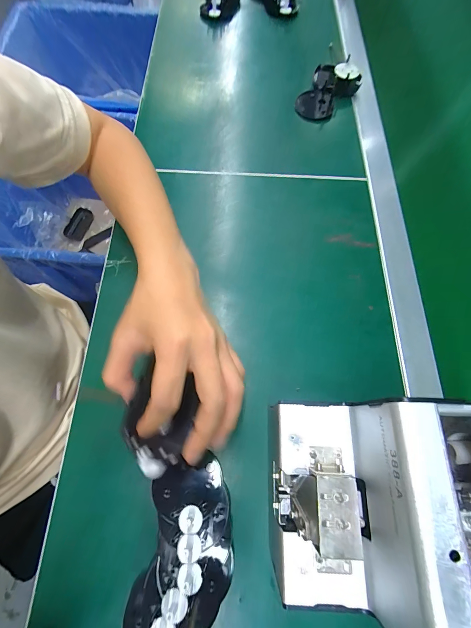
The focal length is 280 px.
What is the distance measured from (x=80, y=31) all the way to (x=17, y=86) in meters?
0.898

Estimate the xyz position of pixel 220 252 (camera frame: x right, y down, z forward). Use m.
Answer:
(-0.019, -0.077, 0.352)

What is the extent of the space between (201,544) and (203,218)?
349mm

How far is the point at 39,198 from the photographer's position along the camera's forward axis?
71.4 centimetres

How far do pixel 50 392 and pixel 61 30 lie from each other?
1065mm

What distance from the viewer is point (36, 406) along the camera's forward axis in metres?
0.303

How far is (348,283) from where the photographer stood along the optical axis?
0.341 metres

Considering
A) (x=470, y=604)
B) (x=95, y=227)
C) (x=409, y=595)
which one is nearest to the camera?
(x=470, y=604)

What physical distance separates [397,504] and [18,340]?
1.092ft

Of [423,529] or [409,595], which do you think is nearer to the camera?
[423,529]

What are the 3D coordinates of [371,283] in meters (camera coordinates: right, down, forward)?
(0.166, -0.037, 0.341)

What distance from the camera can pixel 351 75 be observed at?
1.400ft

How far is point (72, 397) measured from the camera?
0.359m

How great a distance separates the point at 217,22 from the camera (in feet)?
1.551

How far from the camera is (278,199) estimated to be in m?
0.372

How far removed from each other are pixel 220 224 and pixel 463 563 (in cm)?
35.3

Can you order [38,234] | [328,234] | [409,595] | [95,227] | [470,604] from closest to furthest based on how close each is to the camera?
[470,604], [409,595], [328,234], [38,234], [95,227]

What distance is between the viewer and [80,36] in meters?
0.809

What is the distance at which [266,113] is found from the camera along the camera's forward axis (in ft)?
1.837

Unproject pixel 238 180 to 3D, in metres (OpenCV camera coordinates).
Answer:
(0.004, -0.185, 0.386)

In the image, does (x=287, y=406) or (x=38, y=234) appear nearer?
(x=287, y=406)

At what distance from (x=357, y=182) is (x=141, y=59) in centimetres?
81.5

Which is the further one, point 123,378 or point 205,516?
point 205,516
